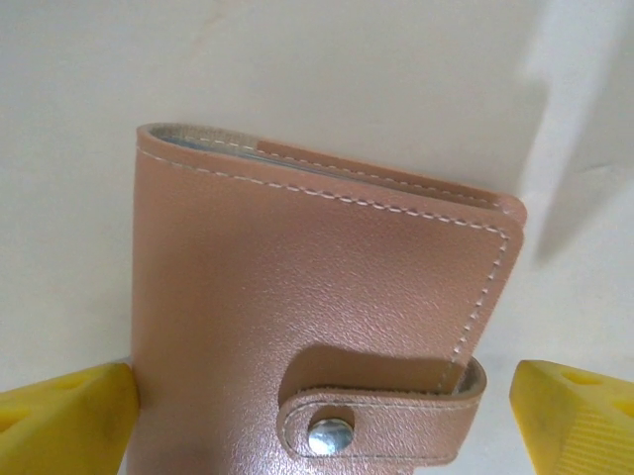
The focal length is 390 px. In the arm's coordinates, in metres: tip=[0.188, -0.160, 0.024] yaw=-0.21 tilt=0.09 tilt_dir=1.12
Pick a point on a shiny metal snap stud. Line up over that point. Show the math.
Shiny metal snap stud: at (331, 435)
Going straight down, the gripper lands at: (324, 381)
Gap right in the picture ≈ 0.001 m
Gap up in the picture ≈ 0.005 m (as if seen from straight overhead; perspective puts the point's pixel below the landing spot)
Picture right, in the arm's axes = (cos(yaw), sin(yaw)) = (cos(-0.21), sin(-0.21)) = (0.978, -0.208)
Picture up, in the arm's axes = (-sin(yaw), cos(yaw)) = (0.208, 0.978)
Move = gap right · picture right + gap up · picture up = 0.001 · (0.978, -0.208) + 0.005 · (0.208, 0.978) = (0.002, 0.005) m
Goal = tip + move = (0.188, -0.160) + (0.002, 0.005) = (0.190, -0.155) m
Distance to move = √(0.002² + 0.005²) = 0.005 m
Lined up before moving (within 0.02 m)? 0.005 < 0.02, so yes
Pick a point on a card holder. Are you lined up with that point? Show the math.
Card holder: at (315, 292)
Going straight down, the gripper lands at: (324, 381)
Gap right in the picture ≈ -0.002 m
Gap up in the picture ≈ 0.033 m
Picture right, in the arm's axes = (cos(yaw), sin(yaw)) = (cos(-0.21), sin(-0.21)) = (0.978, -0.208)
Picture up, in the arm's axes = (-sin(yaw), cos(yaw)) = (0.208, 0.978)
Move = gap right · picture right + gap up · picture up = -0.002 · (0.978, -0.208) + 0.033 · (0.208, 0.978) = (0.005, 0.033) m
Goal = tip + move = (0.188, -0.160) + (0.005, 0.033) = (0.193, -0.127) m
Distance to move = √(0.005² + 0.033²) = 0.033 m
Lined up (within 0.02 m)? 0.033 ≥ 0.02, so no
